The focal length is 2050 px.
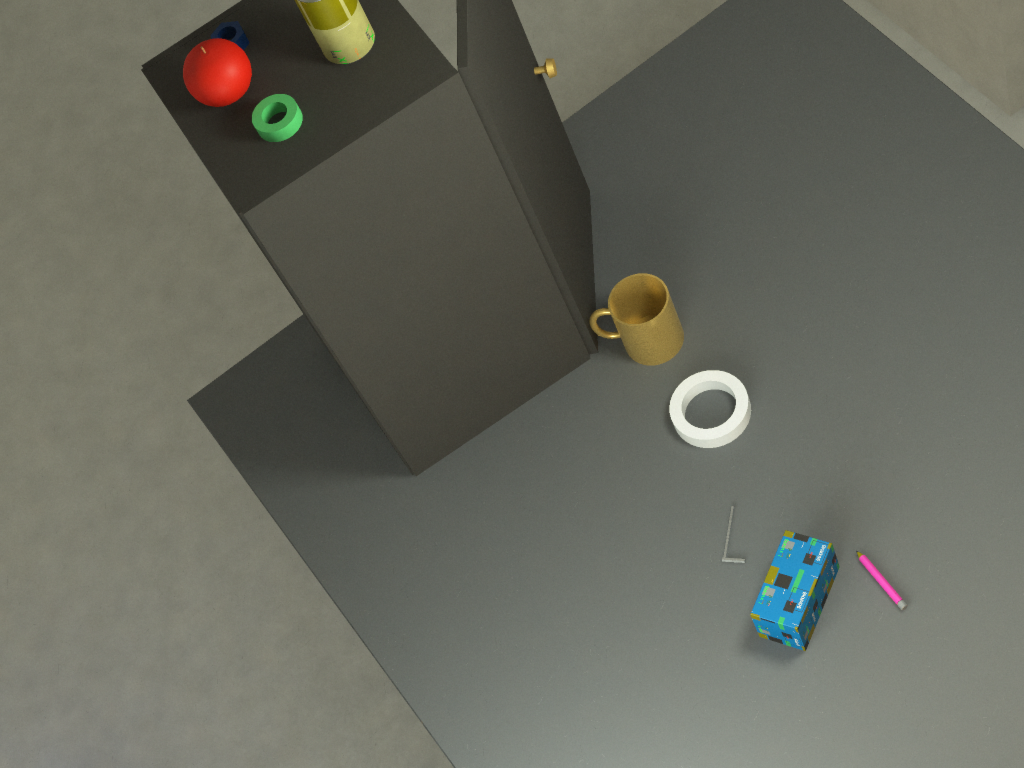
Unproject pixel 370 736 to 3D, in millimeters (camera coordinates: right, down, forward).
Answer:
(-247, 616, 3587)

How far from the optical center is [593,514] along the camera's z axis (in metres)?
2.81

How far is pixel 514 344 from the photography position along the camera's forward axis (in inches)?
110.93

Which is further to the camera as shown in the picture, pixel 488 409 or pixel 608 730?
pixel 488 409

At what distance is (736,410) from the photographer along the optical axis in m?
2.80

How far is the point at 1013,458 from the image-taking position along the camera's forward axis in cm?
267.8

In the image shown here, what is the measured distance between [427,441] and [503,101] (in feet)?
1.78

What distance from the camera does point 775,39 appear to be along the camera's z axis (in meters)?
3.14

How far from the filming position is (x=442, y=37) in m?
4.38

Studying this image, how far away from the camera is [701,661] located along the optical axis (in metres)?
2.65

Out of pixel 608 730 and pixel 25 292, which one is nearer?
pixel 608 730

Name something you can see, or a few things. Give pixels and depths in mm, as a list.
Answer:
- box [795, 590]: 2588 mm

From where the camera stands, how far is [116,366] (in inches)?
163.89

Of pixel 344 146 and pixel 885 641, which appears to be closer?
pixel 344 146

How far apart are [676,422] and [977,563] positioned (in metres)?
0.45

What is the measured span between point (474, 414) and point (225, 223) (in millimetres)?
1544

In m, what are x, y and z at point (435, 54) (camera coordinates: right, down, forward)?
(-0.090, -0.389, 2.421)

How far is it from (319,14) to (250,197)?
8.89 inches
